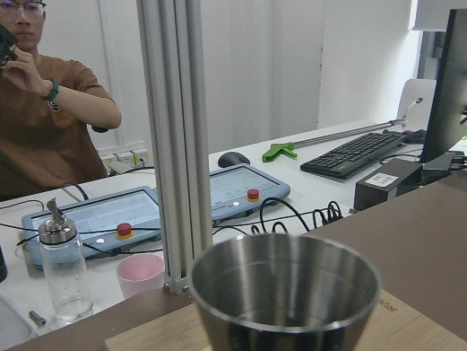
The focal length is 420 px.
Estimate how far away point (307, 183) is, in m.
1.146
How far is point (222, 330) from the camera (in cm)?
13.9
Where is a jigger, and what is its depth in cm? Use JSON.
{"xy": [286, 302], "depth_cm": 18.2}
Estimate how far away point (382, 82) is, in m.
2.671
